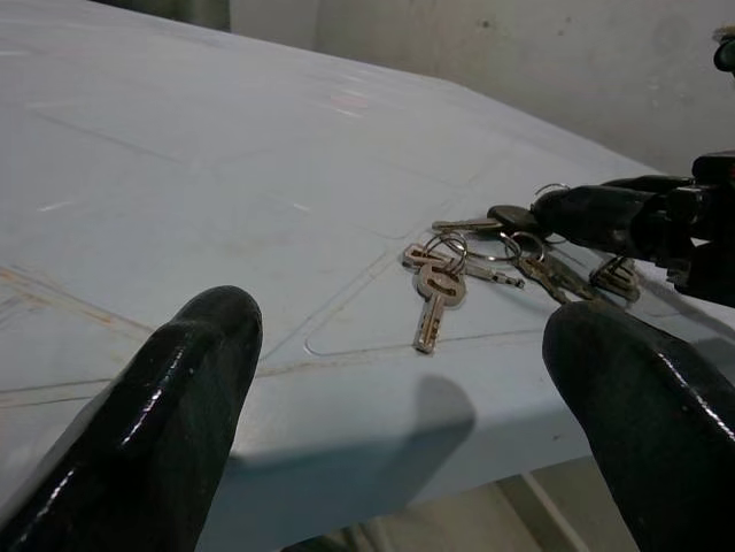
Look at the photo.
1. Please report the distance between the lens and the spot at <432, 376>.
146 mm
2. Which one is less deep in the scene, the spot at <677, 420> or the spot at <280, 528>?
The spot at <677, 420>
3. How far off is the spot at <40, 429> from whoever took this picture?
101 mm
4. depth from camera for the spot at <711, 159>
193 mm
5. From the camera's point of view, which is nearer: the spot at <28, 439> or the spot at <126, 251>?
The spot at <28, 439>
